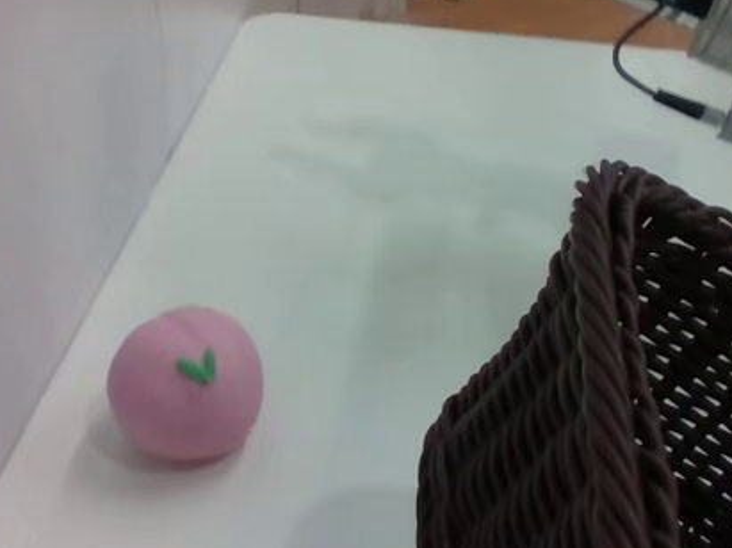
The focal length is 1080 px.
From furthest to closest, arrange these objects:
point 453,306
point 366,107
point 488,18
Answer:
point 488,18
point 366,107
point 453,306

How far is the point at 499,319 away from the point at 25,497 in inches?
9.43

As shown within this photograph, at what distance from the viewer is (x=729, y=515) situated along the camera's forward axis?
0.38 metres

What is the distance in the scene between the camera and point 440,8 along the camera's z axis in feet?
7.79

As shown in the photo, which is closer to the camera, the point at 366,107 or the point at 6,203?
the point at 6,203

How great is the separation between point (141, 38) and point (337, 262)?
156mm

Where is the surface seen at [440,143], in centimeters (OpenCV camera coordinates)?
(4.7, -8.2, 67.6)

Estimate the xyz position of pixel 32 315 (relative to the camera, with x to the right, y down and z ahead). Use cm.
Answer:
(-14.3, 1.8, 47.0)

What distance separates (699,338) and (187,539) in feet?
0.69

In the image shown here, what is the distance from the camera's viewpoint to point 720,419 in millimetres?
368

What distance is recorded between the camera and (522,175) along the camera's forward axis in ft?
2.14

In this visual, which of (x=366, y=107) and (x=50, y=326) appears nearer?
(x=50, y=326)

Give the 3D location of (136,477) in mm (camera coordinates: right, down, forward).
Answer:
(-96, 85, 454)

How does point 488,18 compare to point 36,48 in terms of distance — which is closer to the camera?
point 36,48

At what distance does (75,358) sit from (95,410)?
3.7 centimetres

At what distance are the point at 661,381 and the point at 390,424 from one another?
15.2cm

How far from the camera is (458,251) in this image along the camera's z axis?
0.59m

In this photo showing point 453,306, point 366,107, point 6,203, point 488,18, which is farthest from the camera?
point 488,18

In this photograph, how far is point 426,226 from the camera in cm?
60.5

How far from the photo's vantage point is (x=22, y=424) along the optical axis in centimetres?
47.0

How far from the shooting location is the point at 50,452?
0.46 metres

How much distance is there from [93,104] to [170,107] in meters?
0.12

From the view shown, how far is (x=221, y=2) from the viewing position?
0.73 meters
